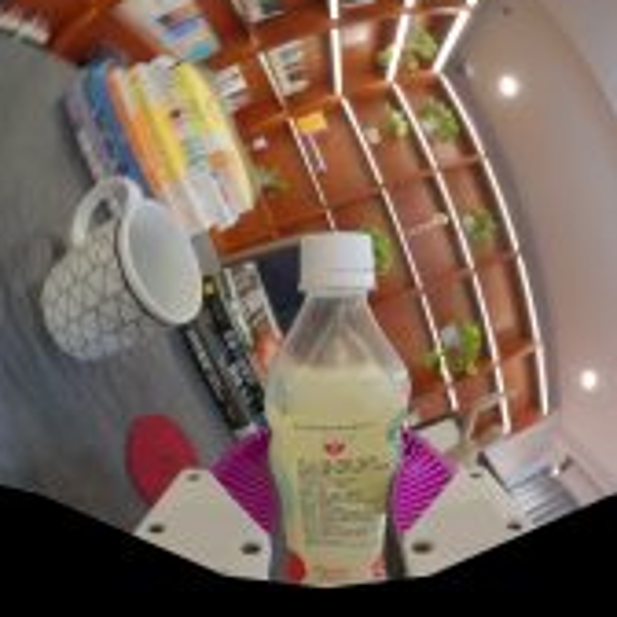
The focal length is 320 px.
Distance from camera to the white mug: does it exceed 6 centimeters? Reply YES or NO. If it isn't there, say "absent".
YES
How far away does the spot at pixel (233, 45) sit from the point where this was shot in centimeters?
126.3 centimeters
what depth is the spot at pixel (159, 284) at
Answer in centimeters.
20.1 centimeters
